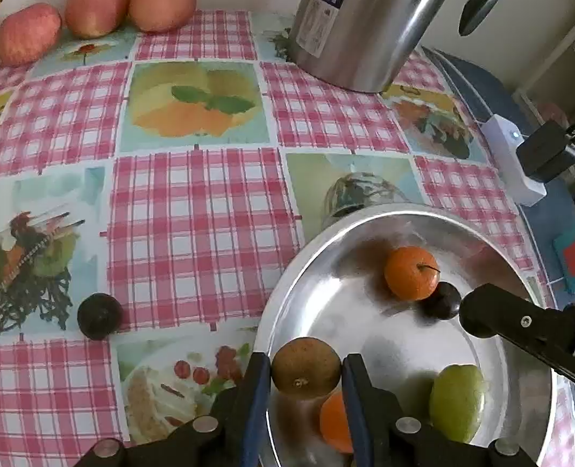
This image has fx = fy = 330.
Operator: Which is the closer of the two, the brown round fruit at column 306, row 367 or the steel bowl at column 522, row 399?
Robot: brown round fruit
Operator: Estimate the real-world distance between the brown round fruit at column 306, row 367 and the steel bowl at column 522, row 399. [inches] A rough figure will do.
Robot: 8
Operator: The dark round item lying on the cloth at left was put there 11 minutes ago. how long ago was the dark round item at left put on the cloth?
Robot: 11 minutes ago
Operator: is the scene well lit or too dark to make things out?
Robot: well lit
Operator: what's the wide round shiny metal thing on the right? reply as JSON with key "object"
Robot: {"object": "bowl"}
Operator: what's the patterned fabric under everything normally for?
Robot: covering a table
